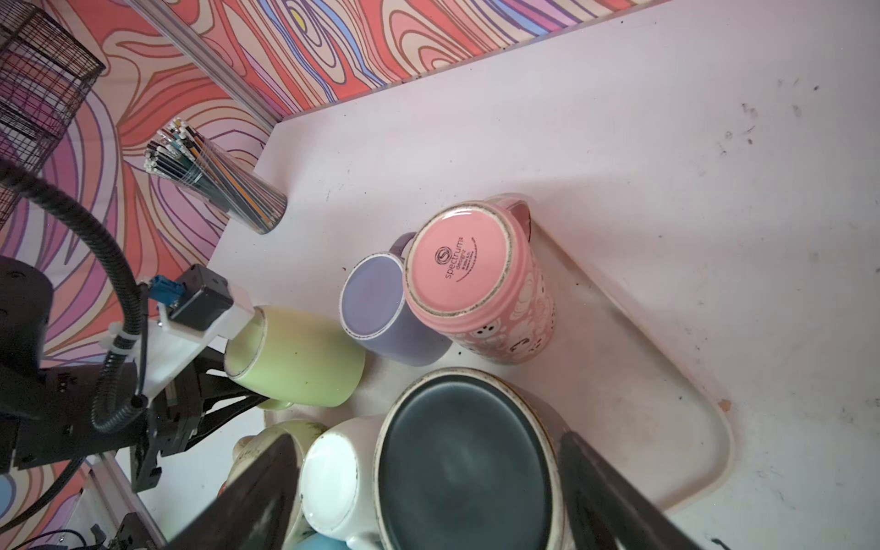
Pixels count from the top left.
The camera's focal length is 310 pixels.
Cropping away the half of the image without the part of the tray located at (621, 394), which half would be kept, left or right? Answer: right
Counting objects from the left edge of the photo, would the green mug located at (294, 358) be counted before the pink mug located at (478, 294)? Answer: yes
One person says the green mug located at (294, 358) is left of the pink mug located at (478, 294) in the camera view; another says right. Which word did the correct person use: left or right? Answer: left
